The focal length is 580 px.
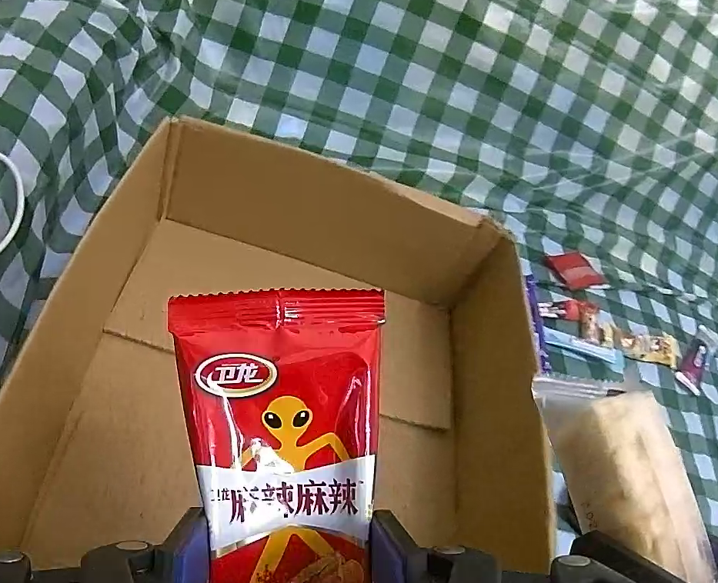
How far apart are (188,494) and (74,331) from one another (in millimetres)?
119

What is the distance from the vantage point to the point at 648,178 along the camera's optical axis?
73.8cm

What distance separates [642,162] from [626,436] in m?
0.678

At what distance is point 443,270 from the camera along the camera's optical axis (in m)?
0.478

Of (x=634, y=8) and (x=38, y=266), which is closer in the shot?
(x=38, y=266)

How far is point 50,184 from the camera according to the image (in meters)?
0.389

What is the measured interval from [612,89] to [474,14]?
0.691 ft

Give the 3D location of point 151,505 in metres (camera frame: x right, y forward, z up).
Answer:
(-0.120, 0.300, -0.123)

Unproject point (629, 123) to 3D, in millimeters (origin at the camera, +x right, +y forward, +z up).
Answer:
(374, 704, 241)

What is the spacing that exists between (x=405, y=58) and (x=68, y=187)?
0.419m

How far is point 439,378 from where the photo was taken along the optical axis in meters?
0.449

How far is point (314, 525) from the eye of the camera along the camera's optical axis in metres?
0.142

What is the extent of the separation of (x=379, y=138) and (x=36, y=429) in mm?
534

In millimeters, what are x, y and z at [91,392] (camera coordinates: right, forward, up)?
(-172, 335, -62)

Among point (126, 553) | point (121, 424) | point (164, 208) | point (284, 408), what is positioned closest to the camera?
point (126, 553)

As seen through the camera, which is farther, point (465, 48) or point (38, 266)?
point (465, 48)

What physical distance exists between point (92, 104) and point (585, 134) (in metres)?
0.593

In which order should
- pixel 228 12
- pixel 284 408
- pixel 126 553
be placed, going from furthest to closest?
pixel 228 12
pixel 284 408
pixel 126 553

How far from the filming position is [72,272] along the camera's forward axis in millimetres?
277

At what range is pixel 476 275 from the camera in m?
0.471

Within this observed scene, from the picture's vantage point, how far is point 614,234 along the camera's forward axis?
0.749 m

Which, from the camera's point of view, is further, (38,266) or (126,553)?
(38,266)

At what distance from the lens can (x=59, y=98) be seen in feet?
1.288
